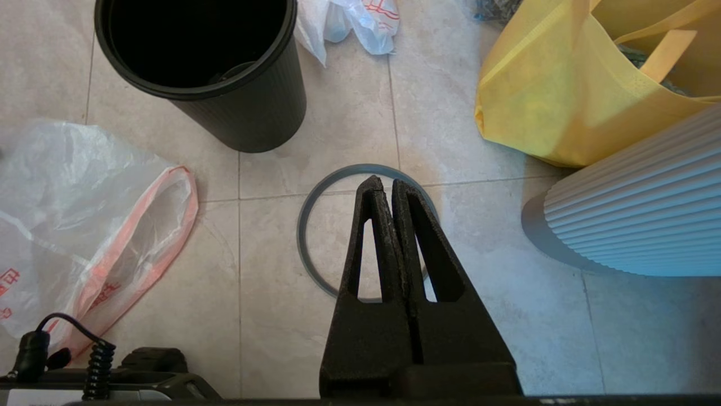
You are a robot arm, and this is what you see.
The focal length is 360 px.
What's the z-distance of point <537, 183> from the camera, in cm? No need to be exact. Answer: 68
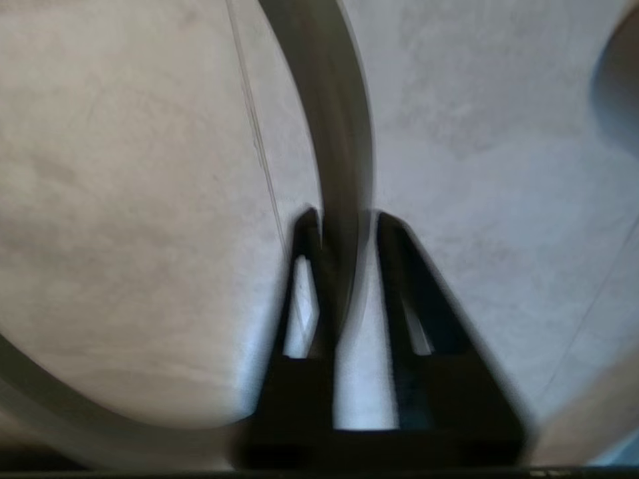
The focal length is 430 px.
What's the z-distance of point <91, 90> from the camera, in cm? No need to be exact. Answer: 22
